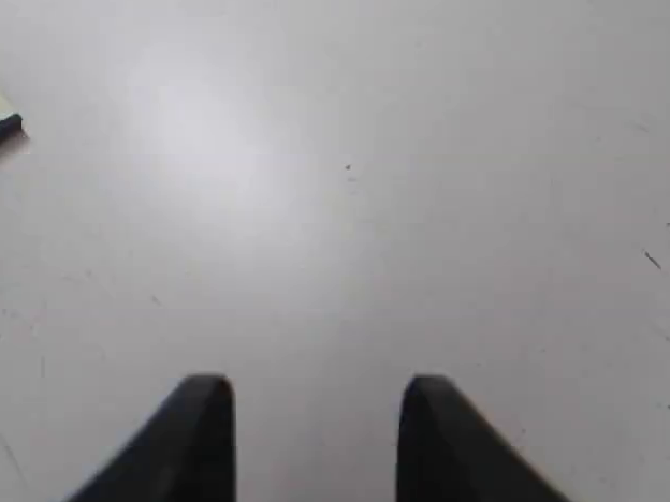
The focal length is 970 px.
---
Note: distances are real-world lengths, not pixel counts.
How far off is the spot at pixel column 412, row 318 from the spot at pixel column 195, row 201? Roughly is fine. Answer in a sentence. Between the spot at pixel column 195, row 201 and the spot at pixel column 412, row 318, the distance is 11 cm.
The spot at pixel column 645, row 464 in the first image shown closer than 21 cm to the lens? No
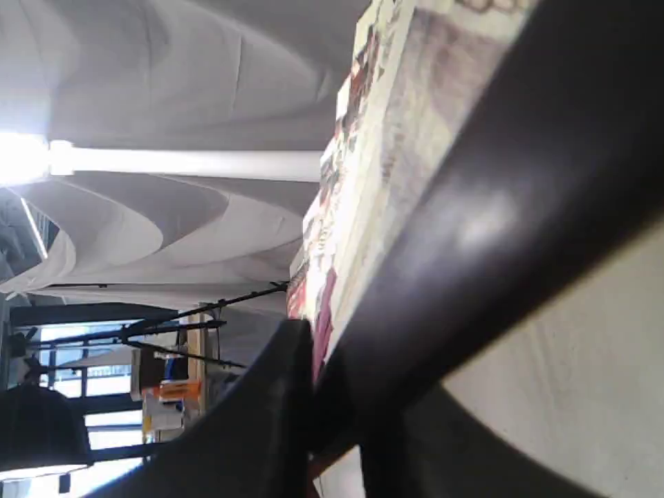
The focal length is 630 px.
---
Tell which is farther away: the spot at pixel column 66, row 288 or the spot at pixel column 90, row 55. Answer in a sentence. When the spot at pixel column 66, row 288 and the spot at pixel column 90, row 55 are compared by camera distance, the farther is the spot at pixel column 66, row 288.
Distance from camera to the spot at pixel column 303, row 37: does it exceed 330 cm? No
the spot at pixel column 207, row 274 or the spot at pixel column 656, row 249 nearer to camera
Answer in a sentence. The nearer to the camera, of the spot at pixel column 207, row 274 and the spot at pixel column 656, row 249, is the spot at pixel column 656, row 249.
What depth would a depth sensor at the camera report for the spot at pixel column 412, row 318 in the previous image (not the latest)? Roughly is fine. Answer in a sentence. The distance between the lens and the spot at pixel column 412, row 318 in the previous image (not the latest) is 36 cm.
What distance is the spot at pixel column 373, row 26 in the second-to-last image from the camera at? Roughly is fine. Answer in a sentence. The depth of the spot at pixel column 373, row 26 in the second-to-last image is 42 cm.
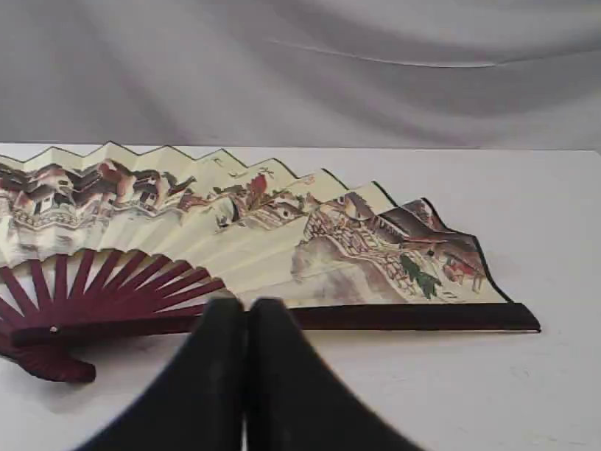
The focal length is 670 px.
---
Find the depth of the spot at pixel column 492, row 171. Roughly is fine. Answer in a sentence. The camera is separated from the spot at pixel column 492, row 171 by 67 cm.
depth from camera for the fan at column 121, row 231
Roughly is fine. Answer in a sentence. The distance from the camera to the fan at column 121, row 231 is 52 cm.
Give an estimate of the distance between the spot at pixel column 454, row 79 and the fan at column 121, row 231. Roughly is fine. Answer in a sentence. The 3D distance between the spot at pixel column 454, row 79 and the fan at column 121, row 231 comes to 110 cm.
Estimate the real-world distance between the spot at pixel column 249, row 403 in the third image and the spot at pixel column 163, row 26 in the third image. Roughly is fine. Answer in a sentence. The segment joining the spot at pixel column 249, row 403 in the third image and the spot at pixel column 163, row 26 in the third image has a length of 134 cm.
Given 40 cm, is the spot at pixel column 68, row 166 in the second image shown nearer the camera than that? No
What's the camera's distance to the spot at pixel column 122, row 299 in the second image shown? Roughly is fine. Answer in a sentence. Measured from the camera, the spot at pixel column 122, row 299 in the second image shown is 312 cm away.
